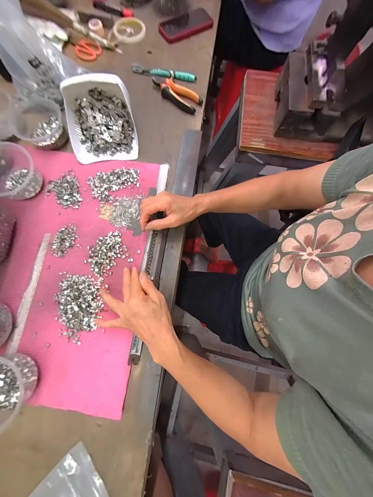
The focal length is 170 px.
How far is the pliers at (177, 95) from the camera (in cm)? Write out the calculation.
Edge pixels: (152, 77), (201, 105)
Real size across the view ≈ 15.6 cm
Size in pixels = √((201 − 152)² + (105 − 77)²) = 56 px
Distance = focal length × real size / size in pixels = 170 × 15.6 / 56 = 47.4 cm
